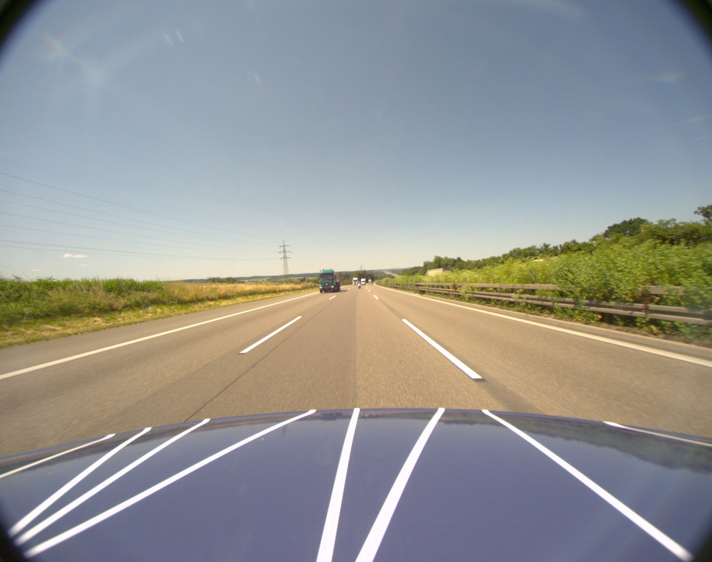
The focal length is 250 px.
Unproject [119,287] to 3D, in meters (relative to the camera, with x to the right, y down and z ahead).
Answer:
(-15.47, 0.21, 16.29)

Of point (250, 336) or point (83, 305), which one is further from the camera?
point (83, 305)

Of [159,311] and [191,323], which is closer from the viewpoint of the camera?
[191,323]

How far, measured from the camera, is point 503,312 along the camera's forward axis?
1046 centimetres

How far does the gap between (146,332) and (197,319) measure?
11.3ft

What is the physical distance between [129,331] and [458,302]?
16184mm

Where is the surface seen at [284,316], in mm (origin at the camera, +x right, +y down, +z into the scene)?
(-3733, 1677, 12897)

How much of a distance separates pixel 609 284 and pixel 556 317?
1.92 meters

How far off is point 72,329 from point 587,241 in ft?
180

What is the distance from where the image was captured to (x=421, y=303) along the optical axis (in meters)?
16.8

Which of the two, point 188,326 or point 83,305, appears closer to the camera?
point 188,326

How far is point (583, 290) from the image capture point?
23.7 ft

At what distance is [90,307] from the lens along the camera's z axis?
12944 millimetres

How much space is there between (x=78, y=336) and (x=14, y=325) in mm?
3184

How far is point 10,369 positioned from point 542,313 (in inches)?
597

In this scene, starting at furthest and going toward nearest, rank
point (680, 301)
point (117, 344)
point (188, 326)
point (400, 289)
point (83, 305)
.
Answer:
1. point (400, 289)
2. point (83, 305)
3. point (188, 326)
4. point (117, 344)
5. point (680, 301)

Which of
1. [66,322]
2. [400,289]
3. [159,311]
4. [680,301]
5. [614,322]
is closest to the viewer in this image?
[680,301]

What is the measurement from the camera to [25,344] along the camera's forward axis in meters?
8.02

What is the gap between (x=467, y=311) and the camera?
12.1 m

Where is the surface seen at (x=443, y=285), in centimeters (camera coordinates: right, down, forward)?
(678, 14, 1977)

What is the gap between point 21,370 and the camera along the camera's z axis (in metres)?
5.53

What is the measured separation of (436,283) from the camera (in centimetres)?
2343

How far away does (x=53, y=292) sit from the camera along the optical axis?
519 inches
